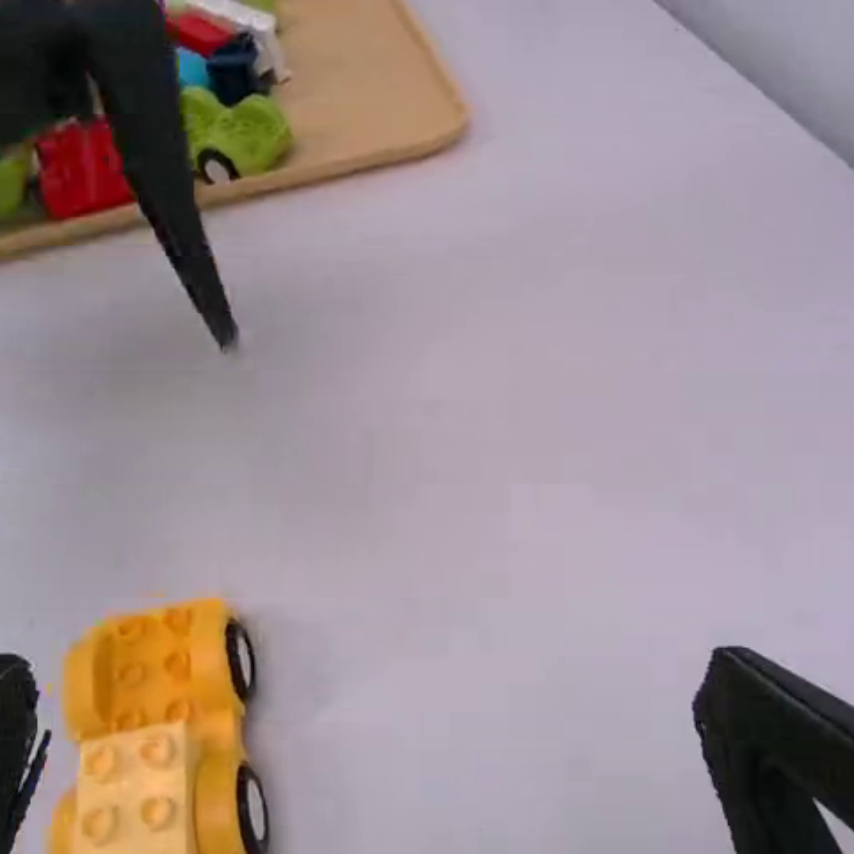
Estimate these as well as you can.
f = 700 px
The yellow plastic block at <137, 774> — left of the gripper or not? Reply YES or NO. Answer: YES
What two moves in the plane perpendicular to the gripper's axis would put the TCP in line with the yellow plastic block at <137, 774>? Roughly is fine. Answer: left by 7 cm, down by 10 cm
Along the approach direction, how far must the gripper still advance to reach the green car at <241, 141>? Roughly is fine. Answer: 38 cm
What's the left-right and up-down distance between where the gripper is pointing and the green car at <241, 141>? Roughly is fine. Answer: left by 8 cm, up by 5 cm
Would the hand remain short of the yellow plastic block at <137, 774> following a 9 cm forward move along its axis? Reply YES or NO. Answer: NO
